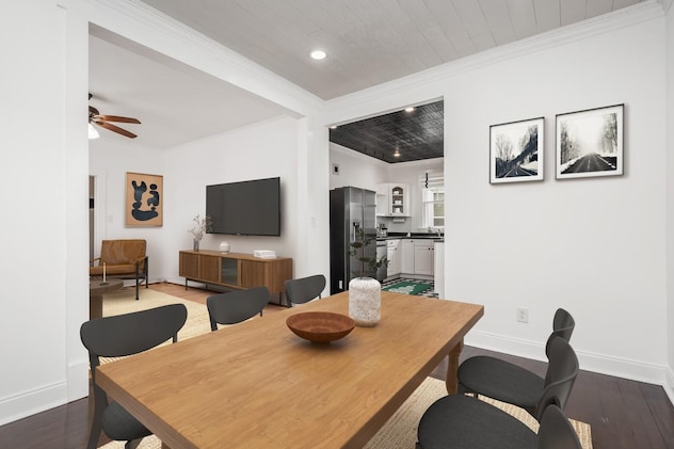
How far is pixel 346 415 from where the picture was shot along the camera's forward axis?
0.81m

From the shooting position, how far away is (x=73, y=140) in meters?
2.20

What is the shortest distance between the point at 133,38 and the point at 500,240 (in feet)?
11.3

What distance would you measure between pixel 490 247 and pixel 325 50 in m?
2.41

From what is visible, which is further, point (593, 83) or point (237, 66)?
point (237, 66)

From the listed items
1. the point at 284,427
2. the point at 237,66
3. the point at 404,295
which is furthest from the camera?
the point at 237,66

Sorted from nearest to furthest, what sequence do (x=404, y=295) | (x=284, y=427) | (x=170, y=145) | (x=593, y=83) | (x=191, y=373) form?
(x=284, y=427), (x=191, y=373), (x=404, y=295), (x=593, y=83), (x=170, y=145)

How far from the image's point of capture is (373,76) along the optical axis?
3588 mm

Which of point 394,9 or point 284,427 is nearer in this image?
point 284,427

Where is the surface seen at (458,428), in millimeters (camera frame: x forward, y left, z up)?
(1162, -424, -712)

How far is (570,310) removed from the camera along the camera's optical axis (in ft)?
9.02

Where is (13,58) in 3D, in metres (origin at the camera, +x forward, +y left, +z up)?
(1.98, 1.94, 1.00)

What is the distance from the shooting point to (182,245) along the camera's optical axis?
21.6ft

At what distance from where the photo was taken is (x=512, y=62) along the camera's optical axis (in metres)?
3.00

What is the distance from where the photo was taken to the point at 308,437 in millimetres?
716

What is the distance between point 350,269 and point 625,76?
3811 mm

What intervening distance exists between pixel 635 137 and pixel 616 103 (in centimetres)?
29

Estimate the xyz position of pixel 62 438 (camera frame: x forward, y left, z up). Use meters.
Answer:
(1.80, 1.49, -1.16)

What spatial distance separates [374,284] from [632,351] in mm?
2380

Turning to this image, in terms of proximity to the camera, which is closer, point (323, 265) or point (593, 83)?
point (593, 83)

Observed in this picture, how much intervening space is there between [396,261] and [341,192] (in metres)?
2.69

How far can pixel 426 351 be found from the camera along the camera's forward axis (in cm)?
121

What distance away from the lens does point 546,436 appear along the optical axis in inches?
29.1
